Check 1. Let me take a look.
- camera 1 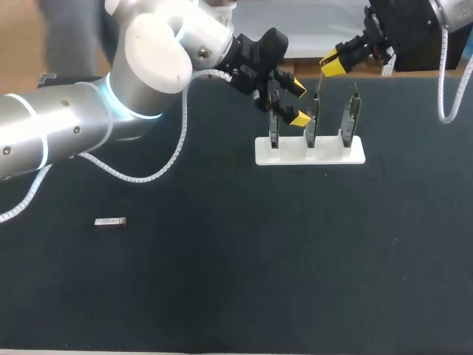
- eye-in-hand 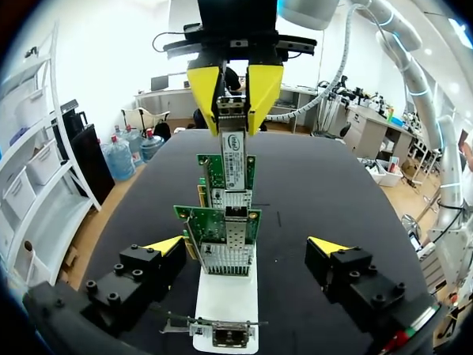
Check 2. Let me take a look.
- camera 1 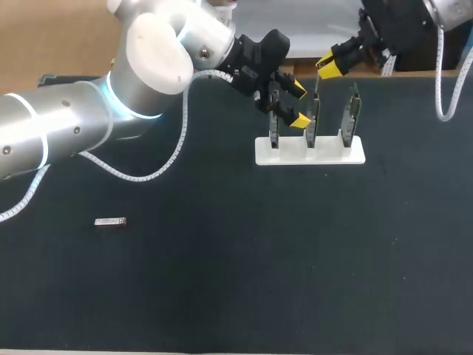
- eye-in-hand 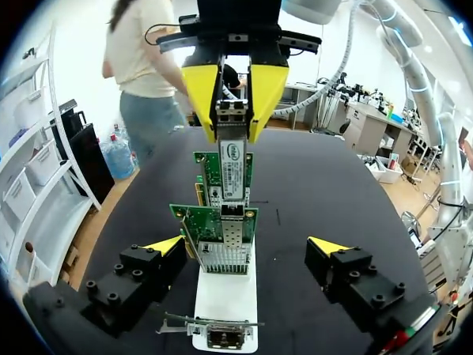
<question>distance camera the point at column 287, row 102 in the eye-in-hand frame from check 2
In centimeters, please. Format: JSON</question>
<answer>{"answer_cm": 240.1}</answer>
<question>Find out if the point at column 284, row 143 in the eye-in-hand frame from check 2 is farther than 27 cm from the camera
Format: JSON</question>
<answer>{"answer": true}</answer>
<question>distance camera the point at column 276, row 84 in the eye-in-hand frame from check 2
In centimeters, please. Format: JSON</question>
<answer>{"answer_cm": 10.2}</answer>
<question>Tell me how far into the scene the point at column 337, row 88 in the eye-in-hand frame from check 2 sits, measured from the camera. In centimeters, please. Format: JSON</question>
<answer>{"answer_cm": 158.3}</answer>
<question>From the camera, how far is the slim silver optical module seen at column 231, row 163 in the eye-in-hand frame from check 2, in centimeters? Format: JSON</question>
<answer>{"answer_cm": 10.9}</answer>
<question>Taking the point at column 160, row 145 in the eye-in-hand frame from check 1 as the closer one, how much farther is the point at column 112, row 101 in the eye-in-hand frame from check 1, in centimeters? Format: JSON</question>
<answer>{"answer_cm": 23.6}</answer>
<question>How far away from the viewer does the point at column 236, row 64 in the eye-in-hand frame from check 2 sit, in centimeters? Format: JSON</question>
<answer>{"answer_cm": 215.3}</answer>
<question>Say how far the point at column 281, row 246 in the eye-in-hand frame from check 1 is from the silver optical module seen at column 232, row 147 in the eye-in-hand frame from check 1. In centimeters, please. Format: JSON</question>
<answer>{"answer_cm": 20.5}</answer>
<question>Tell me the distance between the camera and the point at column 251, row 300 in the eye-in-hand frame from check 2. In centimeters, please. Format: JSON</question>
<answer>{"answer_cm": 17.3}</answer>
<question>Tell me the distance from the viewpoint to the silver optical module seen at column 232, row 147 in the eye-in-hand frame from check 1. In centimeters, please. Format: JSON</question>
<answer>{"answer_cm": 11.3}</answer>
